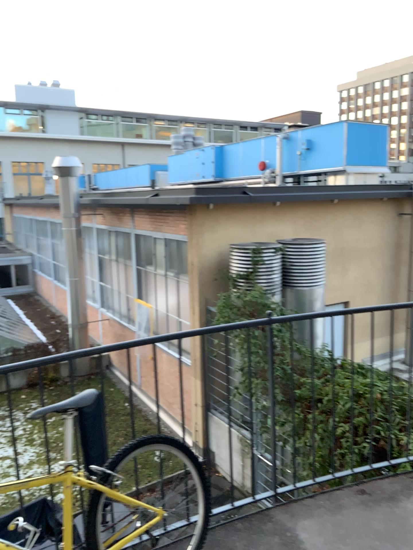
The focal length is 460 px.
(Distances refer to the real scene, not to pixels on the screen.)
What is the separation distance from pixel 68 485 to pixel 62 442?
0.16 m

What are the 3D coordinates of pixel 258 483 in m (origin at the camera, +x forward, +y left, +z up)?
(2.46, -0.28, -1.15)

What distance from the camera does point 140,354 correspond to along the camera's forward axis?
2.12m

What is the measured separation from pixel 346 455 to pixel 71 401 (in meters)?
1.64

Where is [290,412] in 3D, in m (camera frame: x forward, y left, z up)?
(2.50, -0.46, -0.78)

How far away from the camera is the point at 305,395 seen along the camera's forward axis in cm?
252

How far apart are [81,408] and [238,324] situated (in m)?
0.83

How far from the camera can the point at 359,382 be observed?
2.63 m

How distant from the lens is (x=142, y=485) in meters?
2.10

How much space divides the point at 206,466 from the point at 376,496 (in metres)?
0.99

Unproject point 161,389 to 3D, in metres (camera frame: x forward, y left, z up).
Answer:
(2.18, 0.21, -0.57)

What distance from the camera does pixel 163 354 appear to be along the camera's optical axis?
2.14 m

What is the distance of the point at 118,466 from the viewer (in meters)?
2.04

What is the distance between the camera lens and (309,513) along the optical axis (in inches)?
93.6

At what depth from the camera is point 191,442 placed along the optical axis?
2.25 metres

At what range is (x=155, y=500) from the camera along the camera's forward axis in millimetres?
2080
